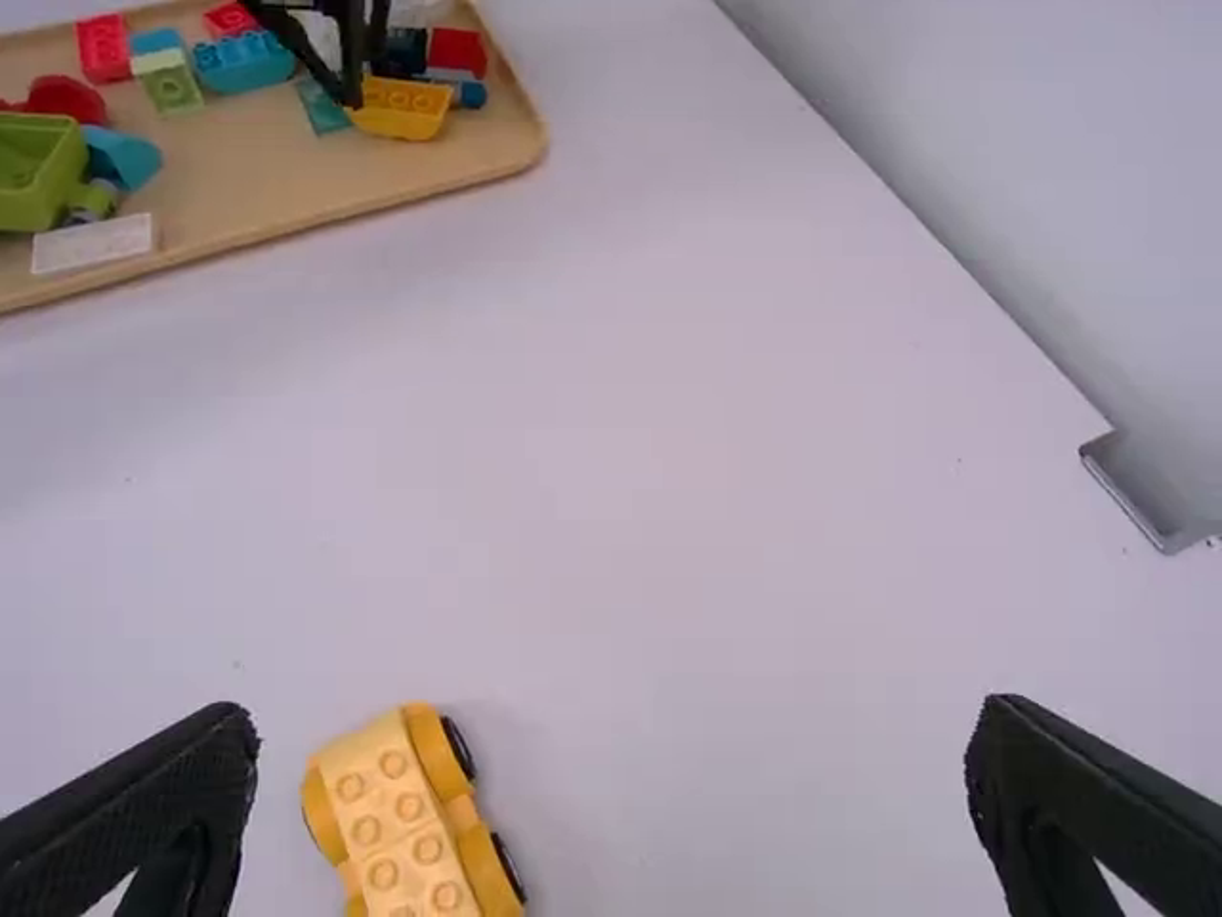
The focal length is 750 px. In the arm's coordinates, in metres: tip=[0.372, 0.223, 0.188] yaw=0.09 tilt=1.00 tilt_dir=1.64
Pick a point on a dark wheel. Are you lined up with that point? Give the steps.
Dark wheel: pixel (455, 740)
Going straight down, the gripper lands at: (607, 864)
Offset right in the image ≈ -0.060 m
Offset up in the image ≈ 0.042 m
Image right, in the arm's axes = (cos(yaw), sin(yaw)) = (cos(0.09), sin(0.09)) = (0.996, 0.090)
Image up, in the arm's axes = (-sin(yaw), cos(yaw)) = (-0.090, 0.996)
Move = offset right * image right + offset up * image up = -0.060 * (0.996, 0.090) + 0.042 * (-0.090, 0.996) = (-0.064, 0.036) m
Target = tip + move = (0.372, 0.223) + (-0.064, 0.036) = (0.308, 0.259) m
Length of the move = sqrt((-0.064)^2 + 0.036^2) = 0.073 m
Lined up (within 0.02 m)? 0.073 >= 0.02, so no
